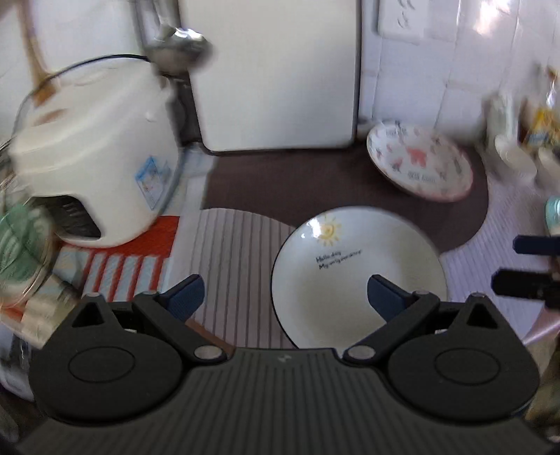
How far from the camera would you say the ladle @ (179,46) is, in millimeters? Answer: 276 millimeters.
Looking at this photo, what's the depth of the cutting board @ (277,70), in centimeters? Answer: 34.1 centimeters.
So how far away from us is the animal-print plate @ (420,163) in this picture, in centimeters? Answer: 40.1 centimeters.
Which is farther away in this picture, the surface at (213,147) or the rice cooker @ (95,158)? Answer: The surface at (213,147).
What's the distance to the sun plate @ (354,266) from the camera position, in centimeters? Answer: 30.0 centimeters.
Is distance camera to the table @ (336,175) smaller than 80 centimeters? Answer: Yes.
